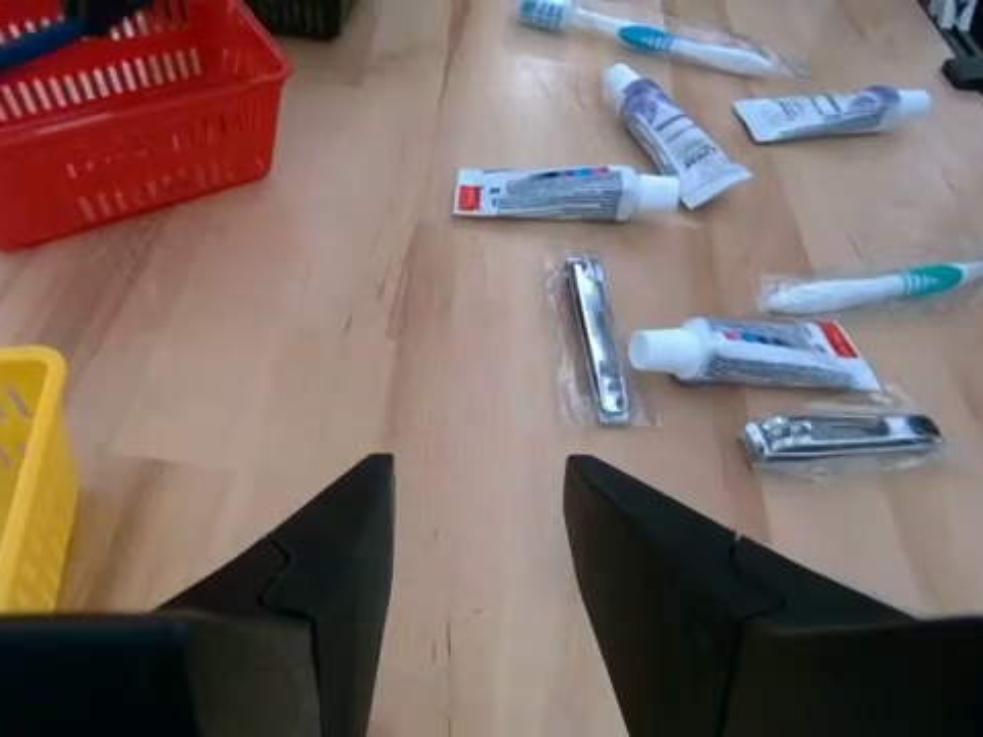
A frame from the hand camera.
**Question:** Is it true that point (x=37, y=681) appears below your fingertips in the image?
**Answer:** yes

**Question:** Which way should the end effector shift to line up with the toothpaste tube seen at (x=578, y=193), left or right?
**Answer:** right

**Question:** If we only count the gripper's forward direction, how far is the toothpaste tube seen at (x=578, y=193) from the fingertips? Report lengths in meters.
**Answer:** 0.219

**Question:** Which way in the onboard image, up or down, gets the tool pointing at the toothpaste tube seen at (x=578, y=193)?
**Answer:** up

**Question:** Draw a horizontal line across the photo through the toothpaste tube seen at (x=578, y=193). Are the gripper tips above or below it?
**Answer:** below

